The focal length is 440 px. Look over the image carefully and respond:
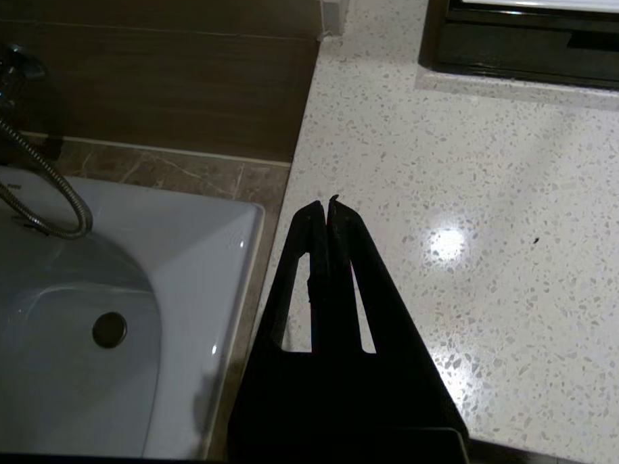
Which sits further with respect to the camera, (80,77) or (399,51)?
(80,77)

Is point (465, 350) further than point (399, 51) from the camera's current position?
No

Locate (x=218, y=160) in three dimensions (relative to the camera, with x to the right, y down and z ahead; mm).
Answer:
(-140, -110, 668)

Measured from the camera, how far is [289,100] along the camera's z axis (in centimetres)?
49.9

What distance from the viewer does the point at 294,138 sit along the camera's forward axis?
0.577 meters

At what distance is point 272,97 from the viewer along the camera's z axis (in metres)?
0.499

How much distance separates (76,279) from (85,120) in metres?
0.474

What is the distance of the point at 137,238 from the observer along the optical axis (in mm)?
608

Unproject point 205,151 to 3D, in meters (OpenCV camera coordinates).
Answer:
(-0.159, -0.123, 0.660)

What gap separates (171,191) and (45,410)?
0.581m

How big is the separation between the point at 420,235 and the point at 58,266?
85.5 centimetres

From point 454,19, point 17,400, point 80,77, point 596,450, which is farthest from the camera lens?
point 17,400

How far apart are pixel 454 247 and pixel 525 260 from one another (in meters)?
0.050

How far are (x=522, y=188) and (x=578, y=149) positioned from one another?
5.6 cm

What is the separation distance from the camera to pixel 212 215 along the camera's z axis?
60.8 cm

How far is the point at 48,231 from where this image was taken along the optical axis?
66.3 cm

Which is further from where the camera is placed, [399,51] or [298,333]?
[399,51]

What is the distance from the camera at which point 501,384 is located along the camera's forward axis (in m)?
0.293

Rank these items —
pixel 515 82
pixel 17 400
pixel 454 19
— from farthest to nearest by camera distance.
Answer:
1. pixel 17 400
2. pixel 515 82
3. pixel 454 19

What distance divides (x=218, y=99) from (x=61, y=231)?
33.2 centimetres

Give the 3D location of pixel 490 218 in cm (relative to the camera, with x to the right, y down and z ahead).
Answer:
(13.4, -1.0, 33.2)

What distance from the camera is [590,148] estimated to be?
13.54 inches

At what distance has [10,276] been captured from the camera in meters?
0.923
